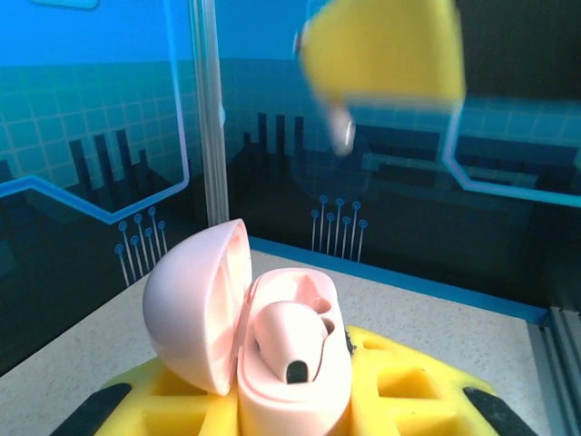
Of pixel (527, 354) and the lid at pixel (193, 309), the lower depth value goes to the lid at pixel (193, 309).
The depth of pixel (310, 299) is 80 millimeters.
Depth-wise, of pixel (135, 117) and pixel (394, 234), the nearer is pixel (135, 117).
The estimated depth of pixel (264, 133) from the camera is 766 millimeters.
In this image, the depth of pixel (520, 402) is roughly 470 millimeters.
The distance from pixel (394, 234) to pixel (135, 117) is 547 millimeters.
